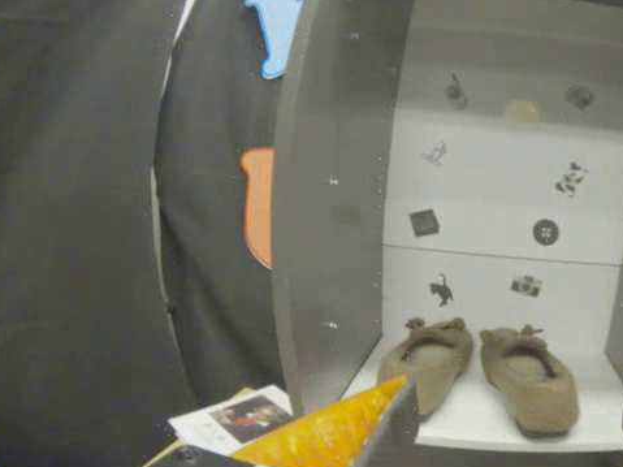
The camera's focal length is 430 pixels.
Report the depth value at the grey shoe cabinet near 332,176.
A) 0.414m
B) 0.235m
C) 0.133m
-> A)
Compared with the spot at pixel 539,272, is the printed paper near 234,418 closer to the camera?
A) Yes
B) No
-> B)
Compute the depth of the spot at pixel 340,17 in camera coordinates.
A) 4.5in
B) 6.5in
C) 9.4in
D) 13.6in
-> D)
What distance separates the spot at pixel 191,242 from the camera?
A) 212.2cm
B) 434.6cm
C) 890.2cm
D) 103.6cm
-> D)
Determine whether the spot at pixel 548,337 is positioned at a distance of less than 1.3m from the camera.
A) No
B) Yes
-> B)
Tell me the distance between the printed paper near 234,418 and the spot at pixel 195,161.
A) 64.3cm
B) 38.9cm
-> A)
